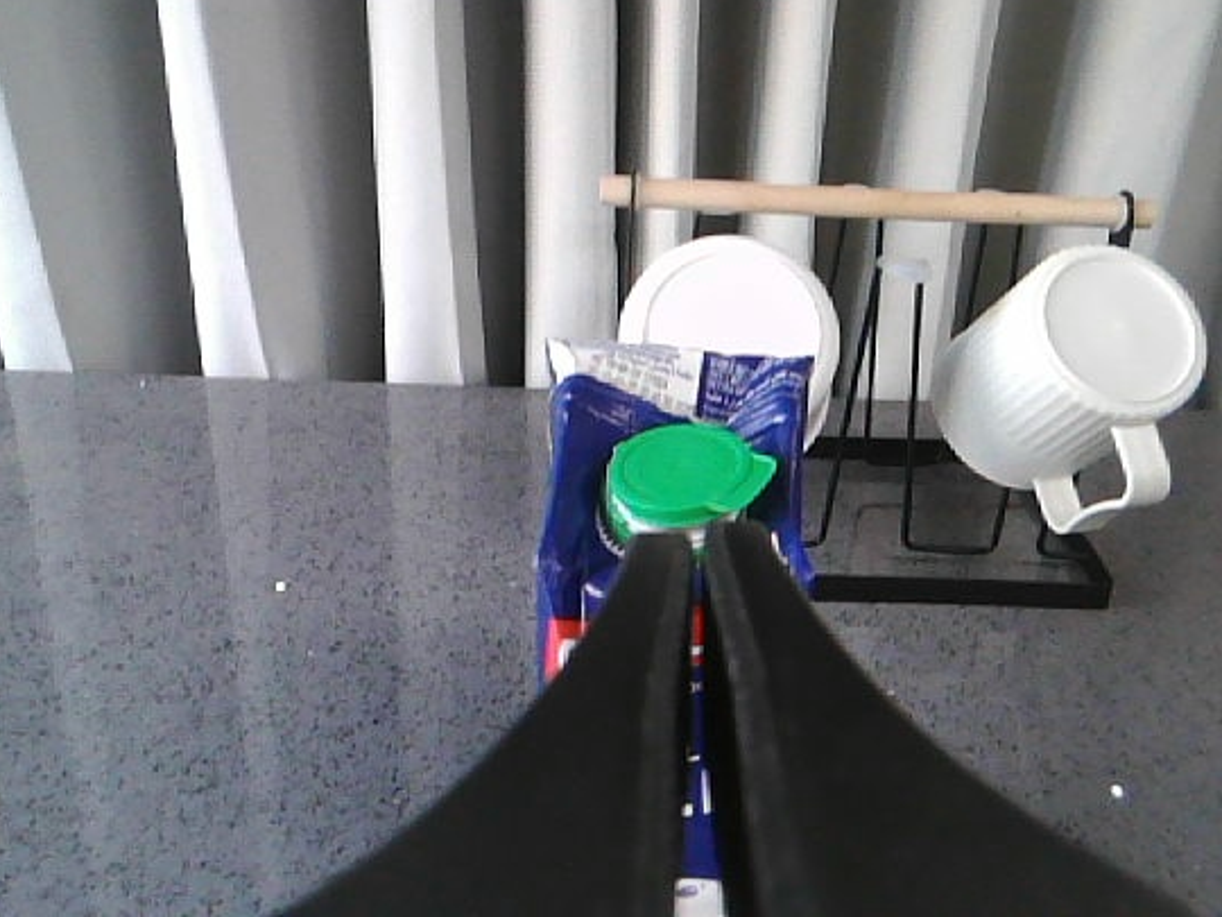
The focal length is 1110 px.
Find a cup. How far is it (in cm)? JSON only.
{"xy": [1062, 379], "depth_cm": 41.8}
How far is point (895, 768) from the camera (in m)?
0.071
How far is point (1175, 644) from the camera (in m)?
0.492
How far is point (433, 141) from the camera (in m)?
0.600
